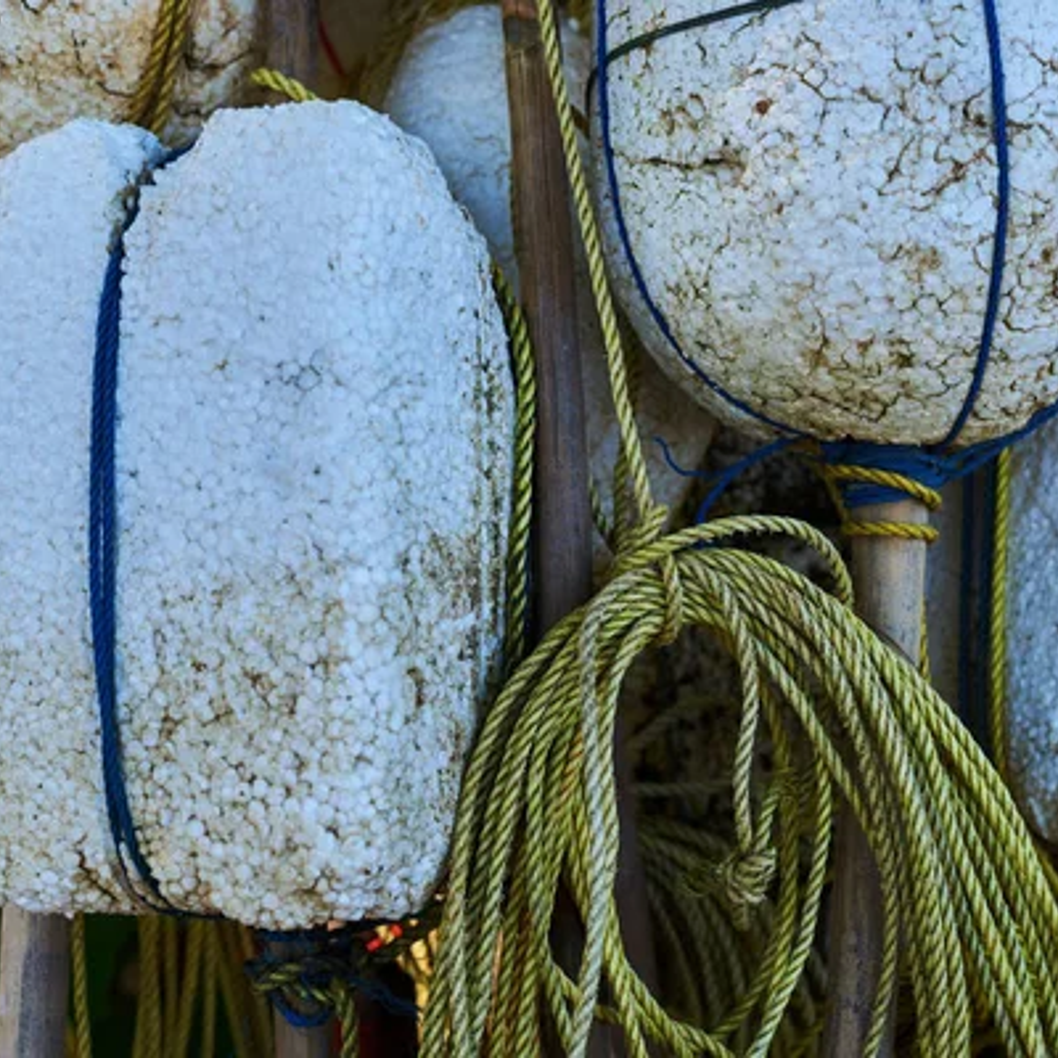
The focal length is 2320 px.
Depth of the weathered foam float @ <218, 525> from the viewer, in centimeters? Roughly 84.6 cm.
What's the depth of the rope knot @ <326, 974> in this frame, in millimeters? The rope knot @ <326, 974> sits about 903 mm away.
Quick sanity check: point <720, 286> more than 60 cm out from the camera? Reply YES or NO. YES
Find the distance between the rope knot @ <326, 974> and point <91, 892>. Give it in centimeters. Straight line: 9.8 cm.
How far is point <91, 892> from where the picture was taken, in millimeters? Point <91, 892> sits about 870 mm away.
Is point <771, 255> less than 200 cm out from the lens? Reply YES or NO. YES
